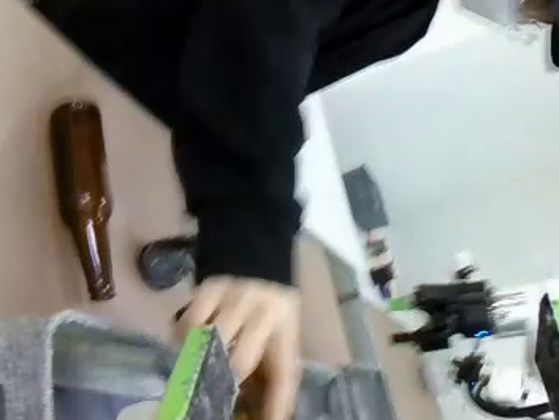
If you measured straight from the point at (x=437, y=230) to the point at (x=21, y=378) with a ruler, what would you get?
12.7 ft.
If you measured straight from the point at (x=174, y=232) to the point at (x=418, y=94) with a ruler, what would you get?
7.8 ft.
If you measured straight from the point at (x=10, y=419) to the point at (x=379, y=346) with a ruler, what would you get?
6.3 ft.
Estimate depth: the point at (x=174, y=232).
2.5 ft.
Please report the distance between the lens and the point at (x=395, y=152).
11.1 ft.
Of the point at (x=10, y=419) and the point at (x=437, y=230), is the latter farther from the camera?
Yes.
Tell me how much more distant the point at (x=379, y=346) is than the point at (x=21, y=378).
5.9 ft.
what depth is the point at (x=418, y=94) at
9.4 ft.
